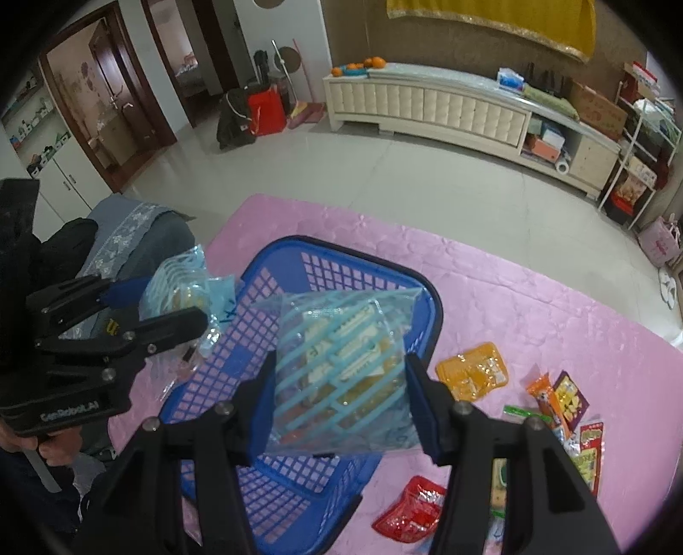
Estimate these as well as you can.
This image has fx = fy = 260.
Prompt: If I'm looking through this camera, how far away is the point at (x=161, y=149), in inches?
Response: About 75.0 in

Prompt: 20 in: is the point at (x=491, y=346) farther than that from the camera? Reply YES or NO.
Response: NO

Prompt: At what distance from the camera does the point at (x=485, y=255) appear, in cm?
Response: About 33.1 cm

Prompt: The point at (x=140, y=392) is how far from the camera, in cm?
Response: About 27.8 cm

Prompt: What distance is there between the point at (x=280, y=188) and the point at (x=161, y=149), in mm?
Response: About 1995 mm

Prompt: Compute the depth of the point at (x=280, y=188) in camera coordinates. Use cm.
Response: About 113.8 cm

